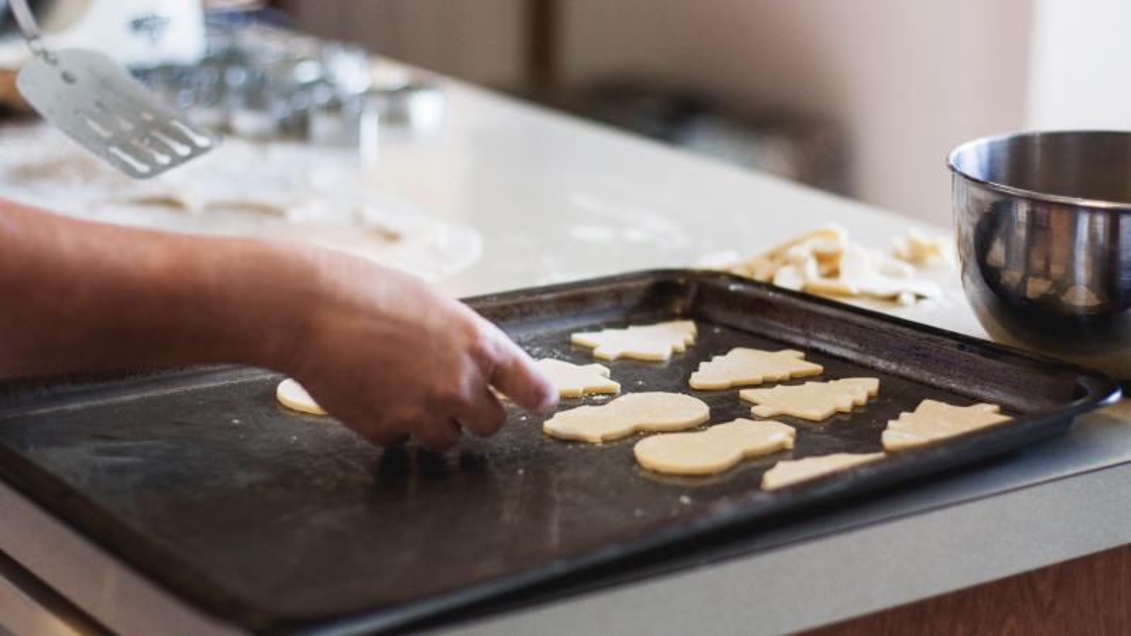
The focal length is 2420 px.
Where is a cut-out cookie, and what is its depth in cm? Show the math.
Pixel: (628, 417)
Edges: (542, 428), (707, 407)
Apparent size = √((707 - 542)² + (428 - 407)²) = 166 px
Real size ≈ 7.2 cm
Distance = focal length · real size / apparent size = 2420 · 7.2 / 166 = 105.0 cm
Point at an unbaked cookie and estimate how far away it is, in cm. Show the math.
Pixel: (713, 447)
Edges: (636, 460), (795, 433)
Apparent size = √((795 - 636)² + (460 - 433)²) = 161 px
Real size ≈ 6.6 cm
Distance = focal length · real size / apparent size = 2420 · 6.6 / 161 = 99.2 cm
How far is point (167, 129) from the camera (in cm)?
140.1
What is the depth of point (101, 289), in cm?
91.7
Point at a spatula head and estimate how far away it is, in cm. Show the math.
Pixel: (109, 112)
Edges: (24, 65), (192, 157)
Apparent size = √((192 - 24)² + (157 - 65)²) = 192 px
Real size ≈ 11.0 cm
Distance = focal length · real size / apparent size = 2420 · 11.0 / 192 = 138.6 cm
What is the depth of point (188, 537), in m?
0.910
